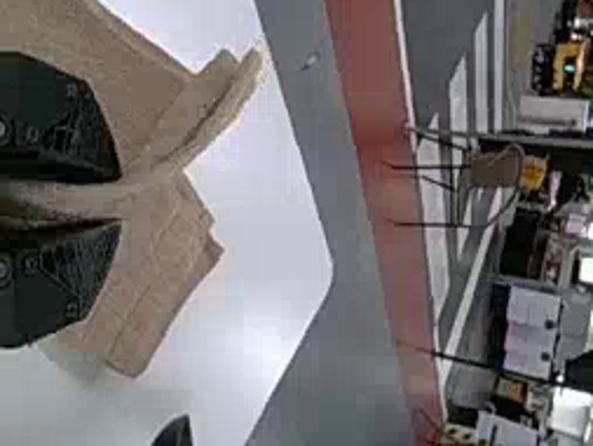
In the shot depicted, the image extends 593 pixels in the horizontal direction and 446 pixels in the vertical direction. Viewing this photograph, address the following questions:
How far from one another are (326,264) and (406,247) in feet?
11.202

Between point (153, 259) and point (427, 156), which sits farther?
point (427, 156)

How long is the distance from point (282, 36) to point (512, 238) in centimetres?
830.5

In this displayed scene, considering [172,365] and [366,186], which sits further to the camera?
[366,186]

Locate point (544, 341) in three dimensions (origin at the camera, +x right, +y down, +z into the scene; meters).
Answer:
(3.811, 1.815, 7.880)

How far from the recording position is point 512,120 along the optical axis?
7456 millimetres

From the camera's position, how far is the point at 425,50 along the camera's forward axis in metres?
3.764

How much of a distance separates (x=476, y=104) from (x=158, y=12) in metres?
5.607

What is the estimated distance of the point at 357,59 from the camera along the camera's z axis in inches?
107.88

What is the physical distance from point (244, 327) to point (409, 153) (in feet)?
11.049

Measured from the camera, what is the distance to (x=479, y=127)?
5.706 m

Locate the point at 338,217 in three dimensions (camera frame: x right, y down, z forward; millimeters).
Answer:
(233, -34, 2831)

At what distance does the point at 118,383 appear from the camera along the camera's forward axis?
45.9cm

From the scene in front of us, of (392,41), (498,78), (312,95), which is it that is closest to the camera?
(312,95)

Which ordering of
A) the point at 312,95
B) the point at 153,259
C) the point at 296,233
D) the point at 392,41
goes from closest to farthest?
the point at 153,259 → the point at 296,233 → the point at 312,95 → the point at 392,41

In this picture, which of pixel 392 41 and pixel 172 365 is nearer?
pixel 172 365

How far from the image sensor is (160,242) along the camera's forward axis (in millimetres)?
440

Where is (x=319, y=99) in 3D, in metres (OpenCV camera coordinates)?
(0.112, -0.593, 2.421)

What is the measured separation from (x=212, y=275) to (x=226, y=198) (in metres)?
0.085

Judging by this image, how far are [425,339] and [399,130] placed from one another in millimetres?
2546

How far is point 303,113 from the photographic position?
2307 mm

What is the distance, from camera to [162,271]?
0.444m

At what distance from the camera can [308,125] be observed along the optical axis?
7.725ft
